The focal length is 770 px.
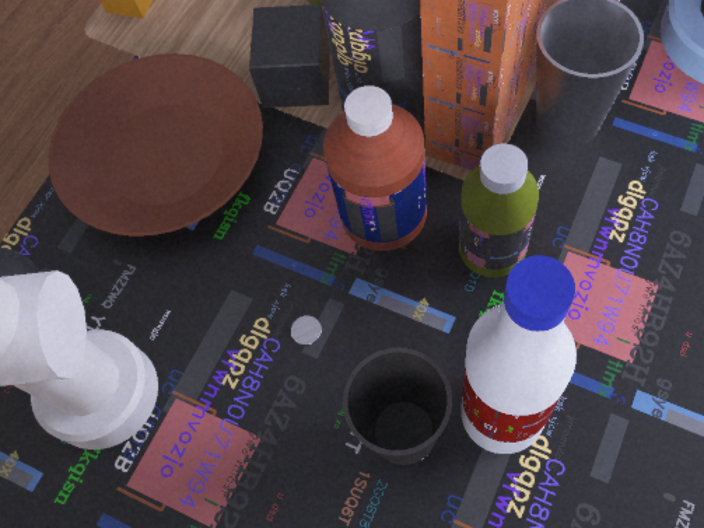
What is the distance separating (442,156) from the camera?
623 millimetres

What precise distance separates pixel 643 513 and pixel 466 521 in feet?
0.39

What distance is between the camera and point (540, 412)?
0.43 metres

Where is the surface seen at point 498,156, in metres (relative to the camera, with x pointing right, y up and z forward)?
(0.095, 0.069, 0.487)

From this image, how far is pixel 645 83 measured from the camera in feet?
2.11

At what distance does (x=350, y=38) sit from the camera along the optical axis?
1.695ft

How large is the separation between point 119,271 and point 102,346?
0.08 m

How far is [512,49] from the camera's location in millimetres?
520

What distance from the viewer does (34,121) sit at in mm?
1486

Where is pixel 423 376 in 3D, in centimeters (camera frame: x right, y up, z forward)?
(4.7, -7.2, 49.4)

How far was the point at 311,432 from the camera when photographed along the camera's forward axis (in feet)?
1.81

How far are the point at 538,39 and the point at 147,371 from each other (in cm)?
36.7

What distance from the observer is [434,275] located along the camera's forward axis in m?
0.59
